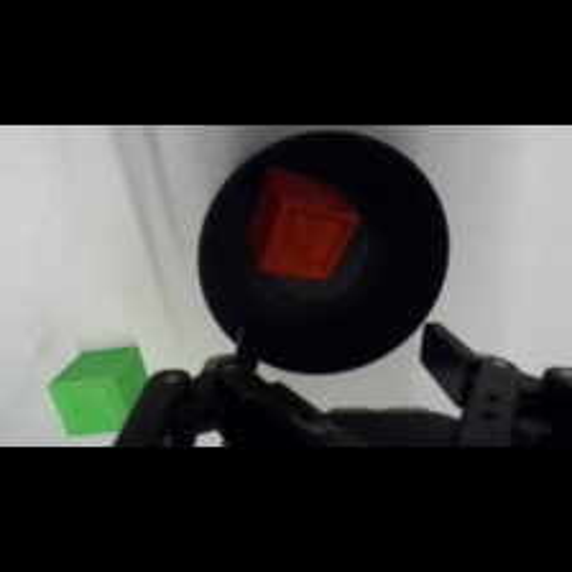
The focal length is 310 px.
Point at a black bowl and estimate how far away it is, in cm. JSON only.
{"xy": [391, 271], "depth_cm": 25.6}
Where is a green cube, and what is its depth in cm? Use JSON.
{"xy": [98, 391], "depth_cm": 26.0}
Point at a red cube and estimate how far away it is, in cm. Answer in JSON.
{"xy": [289, 208], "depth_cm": 19.4}
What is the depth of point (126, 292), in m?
0.28
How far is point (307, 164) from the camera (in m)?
0.22
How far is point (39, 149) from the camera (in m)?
0.24
